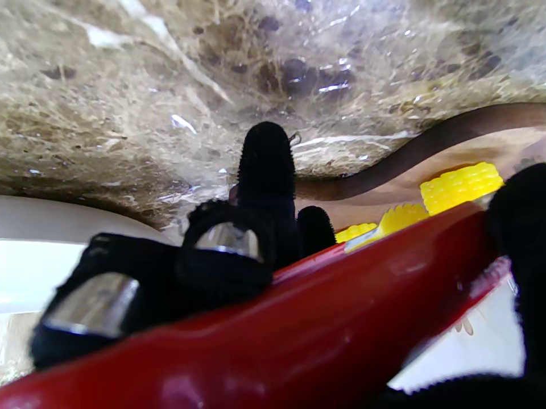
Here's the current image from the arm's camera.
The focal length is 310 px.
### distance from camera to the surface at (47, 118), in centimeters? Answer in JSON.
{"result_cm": 11.7}

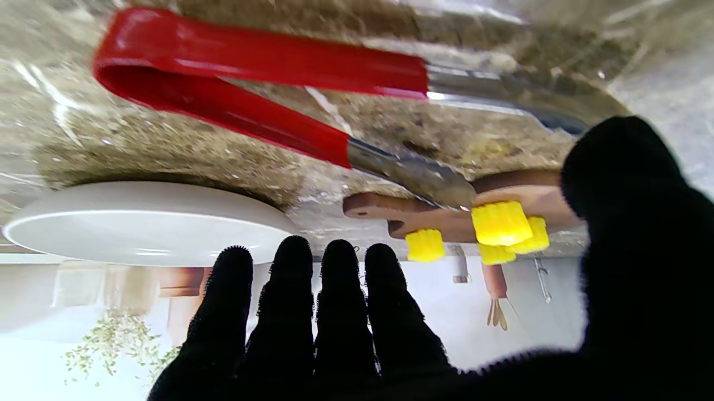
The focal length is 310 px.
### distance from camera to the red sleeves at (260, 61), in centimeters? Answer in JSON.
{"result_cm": 10.6}

